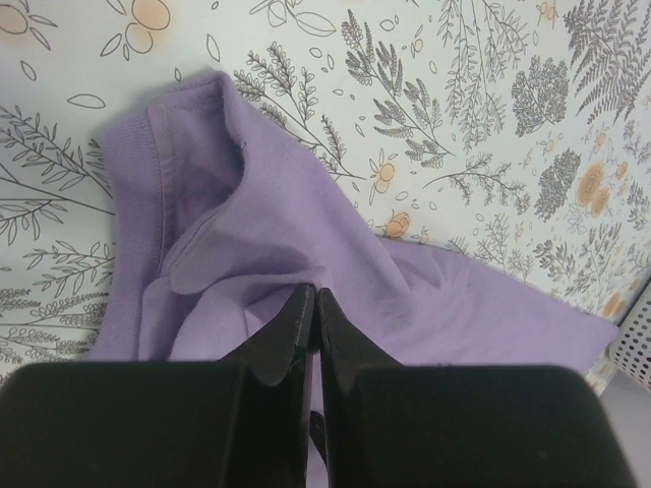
Of the two, the spot at 426,289 and the spot at 91,197, which is closest to the camera? Use a full sentence.
From the camera's viewpoint, the closer of the spot at 426,289 and the spot at 91,197 is the spot at 91,197.
hey which is further back, the spot at 481,87 or the spot at 329,197
Use a full sentence.
Given the spot at 481,87 and the spot at 329,197, the farther one from the lens is the spot at 481,87.
The spot at 585,265 or the spot at 125,251, farther from camera? Use a full sentence.
Between the spot at 585,265 and the spot at 125,251, the greater distance from the camera belongs to the spot at 585,265.
distance camera the spot at 198,282
Use a full sentence.
As far as I can tell, the spot at 198,282 is 17.4 cm from the camera.
